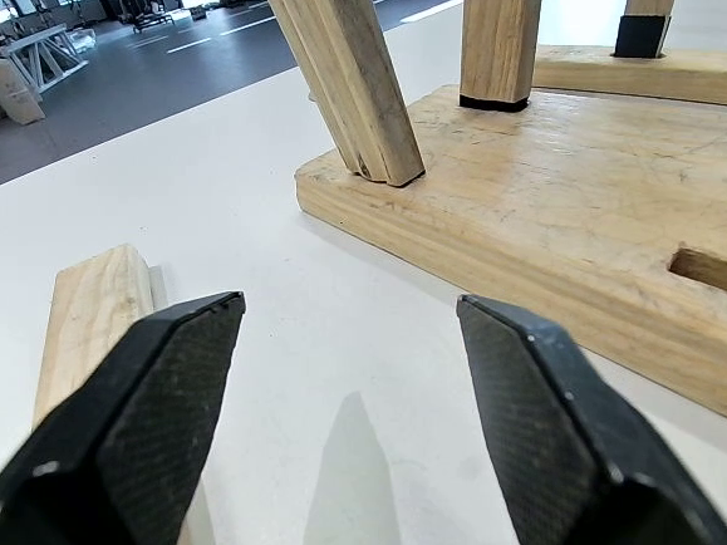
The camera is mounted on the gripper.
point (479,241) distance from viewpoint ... 0.14 m
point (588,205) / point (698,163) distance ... 0.05 m
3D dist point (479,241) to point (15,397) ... 0.20 m
